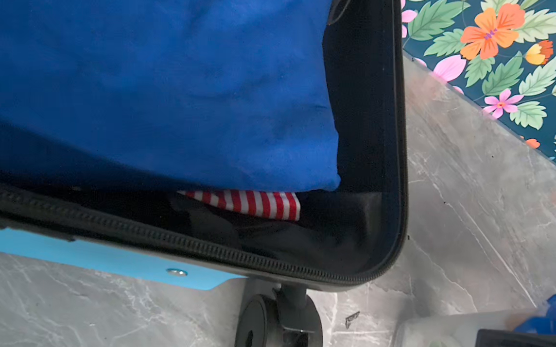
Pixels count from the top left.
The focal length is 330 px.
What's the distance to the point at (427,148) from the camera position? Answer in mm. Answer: I'd say 407 mm.
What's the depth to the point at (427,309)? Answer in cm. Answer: Close to 31.6 cm.
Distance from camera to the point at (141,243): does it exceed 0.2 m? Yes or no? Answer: No
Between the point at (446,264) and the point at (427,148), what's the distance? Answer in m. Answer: The distance is about 0.141 m.
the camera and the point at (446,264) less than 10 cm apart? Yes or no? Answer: No
